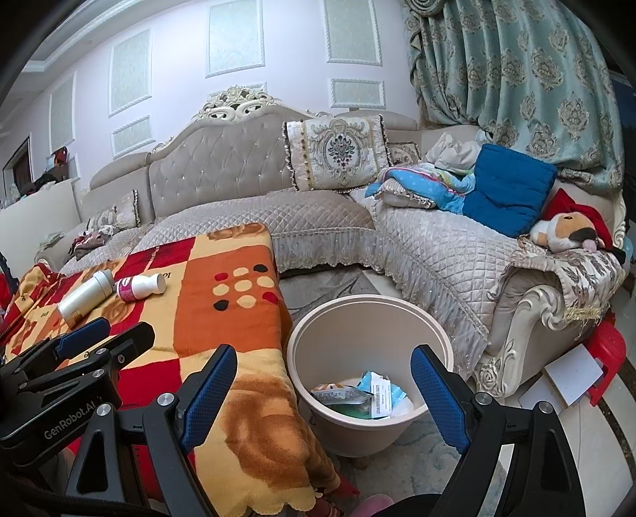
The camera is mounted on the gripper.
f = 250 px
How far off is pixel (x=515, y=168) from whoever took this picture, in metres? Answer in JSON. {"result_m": 0.722}
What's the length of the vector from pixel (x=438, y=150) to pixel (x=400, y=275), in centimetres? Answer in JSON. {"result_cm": 77.8}
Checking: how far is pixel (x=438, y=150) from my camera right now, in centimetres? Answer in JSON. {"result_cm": 112.2}
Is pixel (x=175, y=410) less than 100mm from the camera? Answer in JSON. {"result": true}
